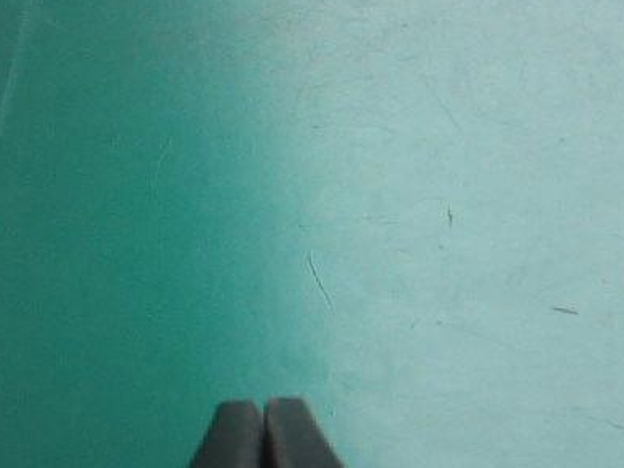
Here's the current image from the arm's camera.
Estimate, in the real 3D scene, the distance from point <466, 229> to point <126, 99>. Answer in inches. Reply in plain English.
Answer: They're about 5.8 inches apart.
How far away does point <59, 27> sit from the point where this was shot in inches? Reply in plain English.
Answer: Close to 13.5 inches.
What's the distance from my viewpoint to point <214, 323> in inches? Reply in plain English.
Answer: I'd say 11.3 inches.
How far is point <126, 99> from where the picture was taken in inches? Reply in plain English.
Answer: About 12.8 inches.
How distant is point <59, 27> from point <363, 404> in inches? Reply in plain English.
Answer: That's roughly 8.2 inches.
Find the depth of point <466, 229>. Answer in inches. Reply in plain English.
Answer: I'd say 11.7 inches.
Based on this photo, what's the distance between point <214, 323> and point <78, 190> in inches? Reply in plain English.
Answer: About 3.1 inches apart.
Quick one: depth of point <78, 190> in inches? Reply in plain English.
Answer: Point <78, 190> sits about 12.2 inches away.
